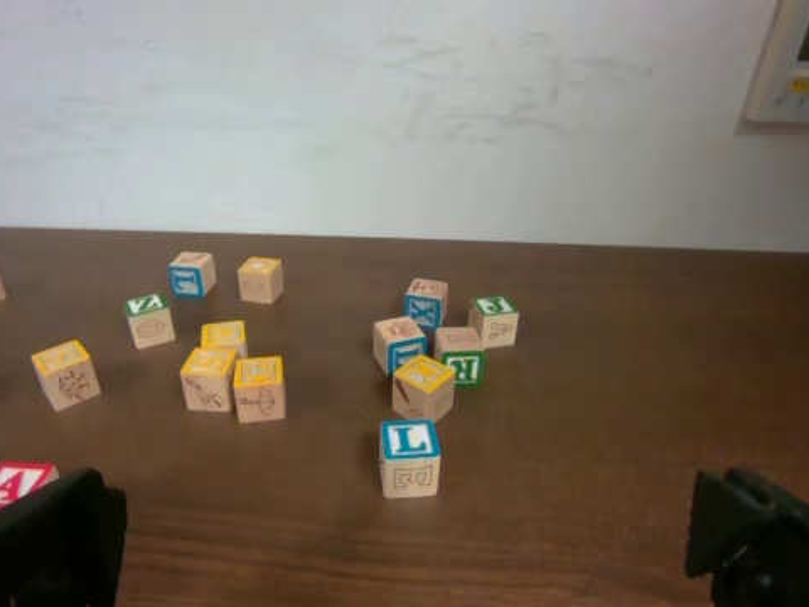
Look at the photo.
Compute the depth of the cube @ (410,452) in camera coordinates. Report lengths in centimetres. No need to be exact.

29 cm

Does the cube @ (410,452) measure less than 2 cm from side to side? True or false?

False

